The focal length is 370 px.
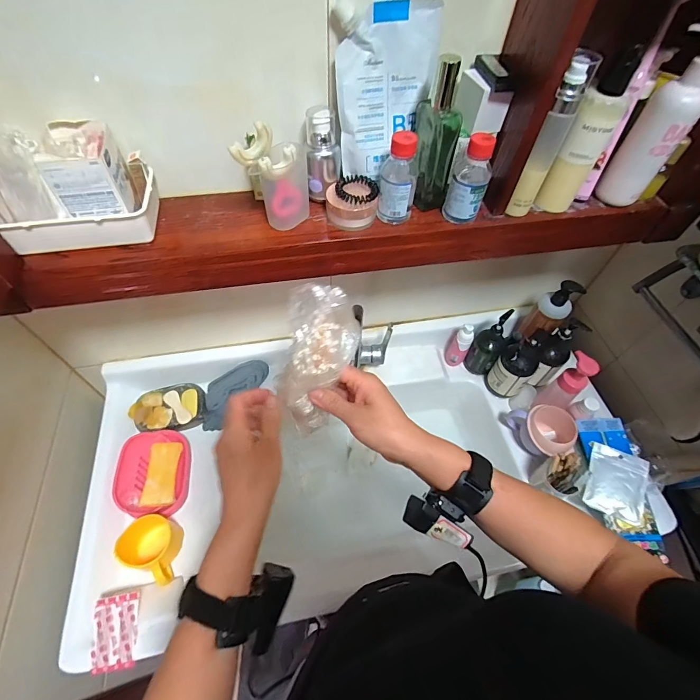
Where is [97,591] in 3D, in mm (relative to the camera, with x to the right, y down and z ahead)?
(-394, 377, 582)

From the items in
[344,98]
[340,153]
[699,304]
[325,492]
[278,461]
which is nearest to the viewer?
[278,461]

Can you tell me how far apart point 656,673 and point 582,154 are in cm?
51.9

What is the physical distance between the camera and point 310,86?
0.431 meters

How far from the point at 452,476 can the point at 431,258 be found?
0.294m

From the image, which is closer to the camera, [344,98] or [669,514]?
[344,98]

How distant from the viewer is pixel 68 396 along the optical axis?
0.723 metres

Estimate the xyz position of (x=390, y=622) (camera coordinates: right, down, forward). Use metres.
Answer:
(0.047, 0.316, 0.433)

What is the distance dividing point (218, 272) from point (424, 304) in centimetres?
66.4

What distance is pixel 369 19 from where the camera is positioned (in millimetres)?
378

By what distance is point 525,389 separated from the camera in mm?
831

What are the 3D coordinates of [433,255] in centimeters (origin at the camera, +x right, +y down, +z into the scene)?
(11.5, -13.0, 51.5)

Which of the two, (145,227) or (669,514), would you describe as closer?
(145,227)

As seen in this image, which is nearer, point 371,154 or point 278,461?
point 278,461

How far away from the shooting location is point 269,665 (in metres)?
1.138

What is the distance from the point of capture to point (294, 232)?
463mm

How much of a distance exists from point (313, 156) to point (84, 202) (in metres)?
0.258

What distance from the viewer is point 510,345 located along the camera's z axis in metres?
0.782

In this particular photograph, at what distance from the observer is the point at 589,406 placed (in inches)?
28.36

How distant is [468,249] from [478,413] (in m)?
0.443

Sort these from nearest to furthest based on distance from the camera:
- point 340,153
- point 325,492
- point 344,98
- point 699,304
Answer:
1. point 344,98
2. point 340,153
3. point 699,304
4. point 325,492

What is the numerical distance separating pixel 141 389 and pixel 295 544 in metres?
0.453

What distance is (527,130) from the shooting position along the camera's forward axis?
416 mm
